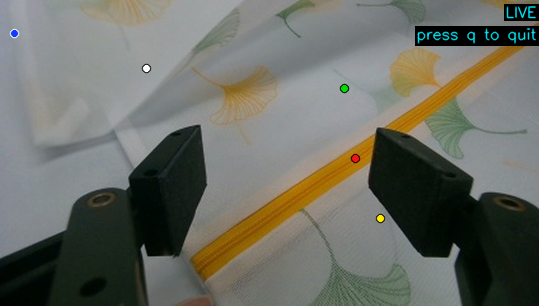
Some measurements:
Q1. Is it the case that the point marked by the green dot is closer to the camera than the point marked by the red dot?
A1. Nope

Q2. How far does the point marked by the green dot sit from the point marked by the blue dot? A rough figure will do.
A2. About 242mm

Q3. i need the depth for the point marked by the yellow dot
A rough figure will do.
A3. About 140mm

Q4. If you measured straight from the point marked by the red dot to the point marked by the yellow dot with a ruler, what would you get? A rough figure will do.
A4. About 36mm

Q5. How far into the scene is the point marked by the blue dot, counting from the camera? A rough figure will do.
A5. About 202mm

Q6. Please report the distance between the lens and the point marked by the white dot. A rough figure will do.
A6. About 190mm

